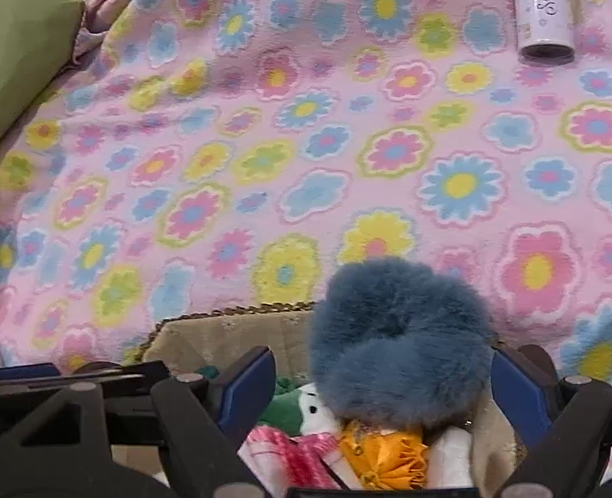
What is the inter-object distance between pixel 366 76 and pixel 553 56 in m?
0.214

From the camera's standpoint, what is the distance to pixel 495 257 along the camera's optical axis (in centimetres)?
30.9

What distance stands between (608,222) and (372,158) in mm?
210

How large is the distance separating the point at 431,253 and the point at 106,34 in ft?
2.006

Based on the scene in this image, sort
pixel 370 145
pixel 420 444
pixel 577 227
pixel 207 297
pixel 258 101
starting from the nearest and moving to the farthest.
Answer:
pixel 420 444 < pixel 577 227 < pixel 207 297 < pixel 370 145 < pixel 258 101

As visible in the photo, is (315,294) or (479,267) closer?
(479,267)

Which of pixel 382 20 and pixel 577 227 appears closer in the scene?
pixel 577 227

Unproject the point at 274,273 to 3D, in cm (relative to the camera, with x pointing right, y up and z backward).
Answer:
(-2.3, -1.7, -35.4)

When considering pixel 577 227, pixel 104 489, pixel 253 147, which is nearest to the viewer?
pixel 104 489

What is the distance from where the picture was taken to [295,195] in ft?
1.363

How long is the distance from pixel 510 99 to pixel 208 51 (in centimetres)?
37.7

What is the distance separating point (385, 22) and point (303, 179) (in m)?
0.240

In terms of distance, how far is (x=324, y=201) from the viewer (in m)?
0.390

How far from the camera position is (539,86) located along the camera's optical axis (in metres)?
0.430

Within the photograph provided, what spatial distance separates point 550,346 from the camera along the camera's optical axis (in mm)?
274

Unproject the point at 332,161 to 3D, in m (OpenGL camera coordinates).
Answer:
(0.023, 0.080, -0.442)

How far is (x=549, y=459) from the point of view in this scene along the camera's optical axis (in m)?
0.061

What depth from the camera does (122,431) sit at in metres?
0.088

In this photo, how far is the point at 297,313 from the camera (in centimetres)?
32.7

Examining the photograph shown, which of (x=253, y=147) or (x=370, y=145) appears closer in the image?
(x=370, y=145)

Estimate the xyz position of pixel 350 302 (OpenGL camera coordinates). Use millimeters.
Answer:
(25, -30, -280)

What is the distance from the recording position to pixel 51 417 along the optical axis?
78 mm

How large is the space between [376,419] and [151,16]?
1.956 ft
